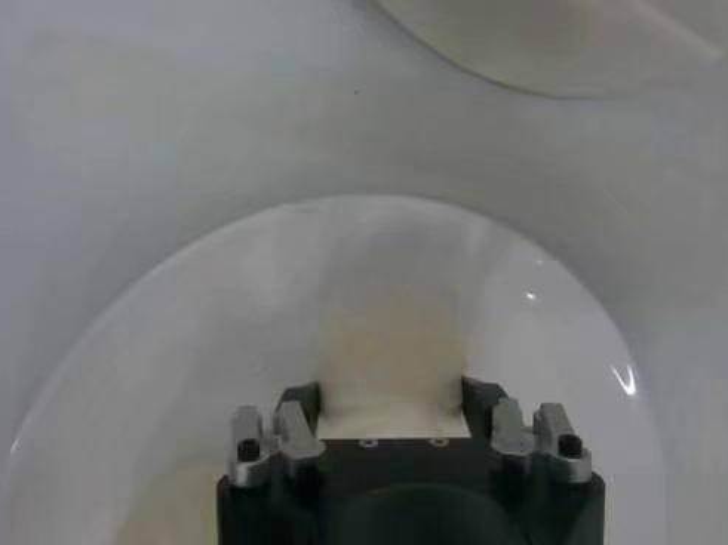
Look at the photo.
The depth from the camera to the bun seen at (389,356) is twenty-four centimetres.
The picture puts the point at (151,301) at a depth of twenty centimetres.
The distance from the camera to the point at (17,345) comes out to twenty-one centimetres.
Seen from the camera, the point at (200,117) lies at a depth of twenty-three centimetres.
